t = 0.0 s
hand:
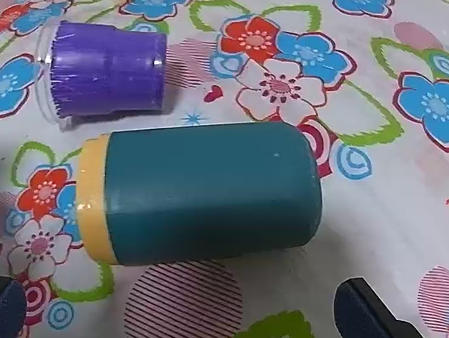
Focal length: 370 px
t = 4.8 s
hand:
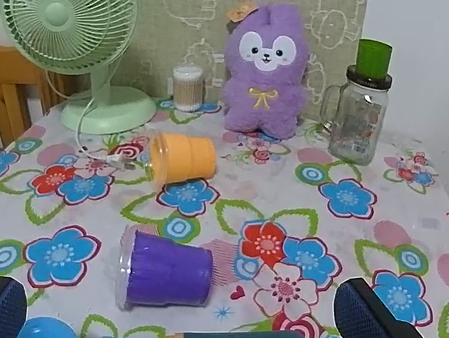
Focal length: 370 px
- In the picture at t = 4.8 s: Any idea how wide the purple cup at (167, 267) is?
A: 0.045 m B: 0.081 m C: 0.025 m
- B: 0.081 m
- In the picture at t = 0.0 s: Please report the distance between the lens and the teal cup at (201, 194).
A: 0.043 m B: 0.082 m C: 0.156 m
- C: 0.156 m
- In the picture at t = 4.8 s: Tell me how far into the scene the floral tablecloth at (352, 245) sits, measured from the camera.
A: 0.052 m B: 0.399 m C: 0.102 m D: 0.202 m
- B: 0.399 m
